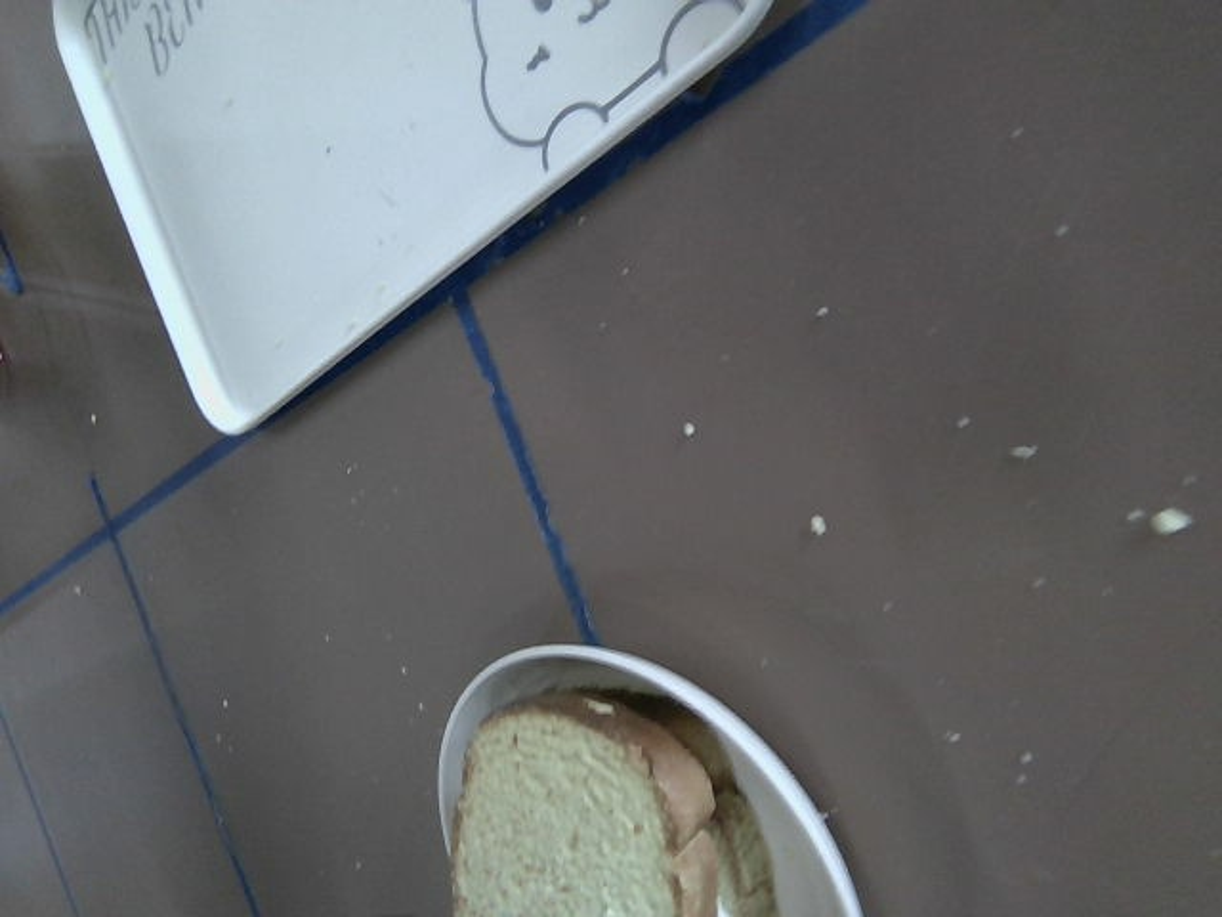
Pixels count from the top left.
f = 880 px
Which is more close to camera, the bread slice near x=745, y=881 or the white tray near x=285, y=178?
The bread slice
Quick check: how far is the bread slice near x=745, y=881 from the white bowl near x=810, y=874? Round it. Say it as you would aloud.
Two centimetres
